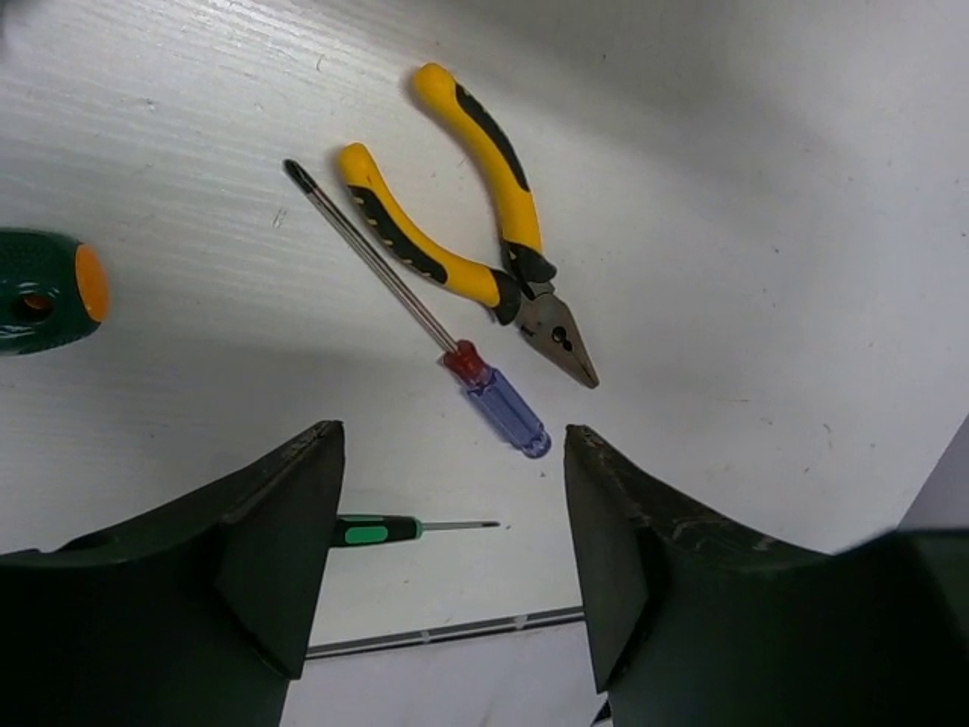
If fog creeps into the image from the bottom edge, which of the red-blue screwdriver at (489, 390) or the thin black-green screwdriver at (355, 530) is swallowed first?
the thin black-green screwdriver
If you rotated the image a full 360 degrees, which side of the thin black-green screwdriver at (355, 530) would the pliers at (523, 296) be on, right or left?
right
Would the thin black-green screwdriver at (355, 530) survive a crop that discards everything to the right of the gripper?
yes
If you rotated this photo by 180 degrees, would the red-blue screwdriver at (489, 390) be the lower of the two, compared with the thin black-green screwdriver at (355, 530)?
yes
